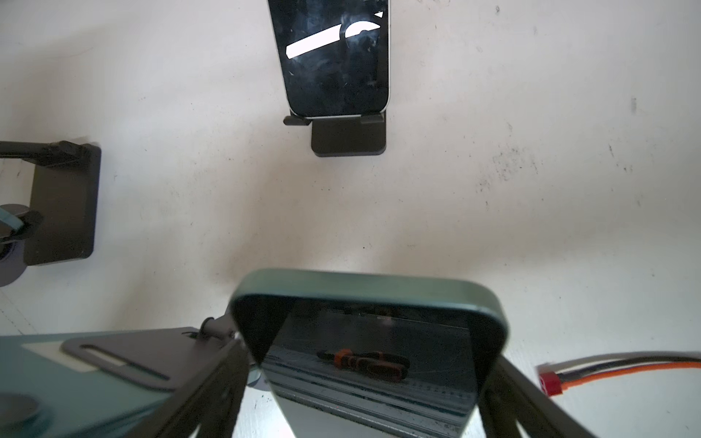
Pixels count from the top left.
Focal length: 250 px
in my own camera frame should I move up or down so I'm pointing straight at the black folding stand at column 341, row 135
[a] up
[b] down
a
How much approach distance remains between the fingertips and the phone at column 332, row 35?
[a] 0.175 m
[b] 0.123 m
b
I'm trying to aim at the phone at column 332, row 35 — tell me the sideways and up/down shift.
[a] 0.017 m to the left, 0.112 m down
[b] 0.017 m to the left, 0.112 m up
b
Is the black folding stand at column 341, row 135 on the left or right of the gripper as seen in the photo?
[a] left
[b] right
a
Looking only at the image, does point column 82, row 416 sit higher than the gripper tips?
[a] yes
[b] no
b
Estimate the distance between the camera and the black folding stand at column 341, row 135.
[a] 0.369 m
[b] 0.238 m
b
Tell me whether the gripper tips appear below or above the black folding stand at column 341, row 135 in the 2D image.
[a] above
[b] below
b
